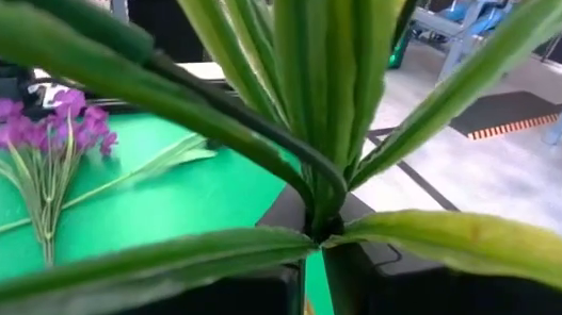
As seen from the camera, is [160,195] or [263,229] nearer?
[263,229]

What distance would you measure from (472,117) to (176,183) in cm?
274.5

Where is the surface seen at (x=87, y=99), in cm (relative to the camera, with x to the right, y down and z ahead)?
(-28.4, -8.5, 49.1)

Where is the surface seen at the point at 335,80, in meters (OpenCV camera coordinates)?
(0.012, -0.018, 0.078)

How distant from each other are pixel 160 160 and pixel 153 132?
0.076 meters

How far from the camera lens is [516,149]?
7.623 feet

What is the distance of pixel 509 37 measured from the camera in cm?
6.9

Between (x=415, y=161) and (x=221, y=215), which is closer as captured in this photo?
(x=221, y=215)

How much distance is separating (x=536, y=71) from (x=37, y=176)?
15.045ft

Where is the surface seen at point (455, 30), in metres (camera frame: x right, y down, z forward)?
(1.407, -1.028, 2.745)

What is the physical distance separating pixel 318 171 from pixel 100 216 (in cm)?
34.4

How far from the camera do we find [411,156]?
2.060 metres

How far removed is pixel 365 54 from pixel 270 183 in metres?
0.369

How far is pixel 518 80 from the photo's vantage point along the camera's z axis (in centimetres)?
339.7

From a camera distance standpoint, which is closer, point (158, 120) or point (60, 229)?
point (60, 229)

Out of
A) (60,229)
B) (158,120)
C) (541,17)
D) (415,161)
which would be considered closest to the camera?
(541,17)

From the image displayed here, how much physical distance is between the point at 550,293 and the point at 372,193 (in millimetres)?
1768

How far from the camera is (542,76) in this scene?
358.5 cm

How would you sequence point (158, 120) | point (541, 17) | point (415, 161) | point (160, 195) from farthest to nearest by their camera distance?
1. point (415, 161)
2. point (158, 120)
3. point (160, 195)
4. point (541, 17)

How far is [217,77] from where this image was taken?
2.090 feet

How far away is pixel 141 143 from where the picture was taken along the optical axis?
0.464m

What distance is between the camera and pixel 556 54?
3.893 m

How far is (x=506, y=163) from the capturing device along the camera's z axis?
2.167 m
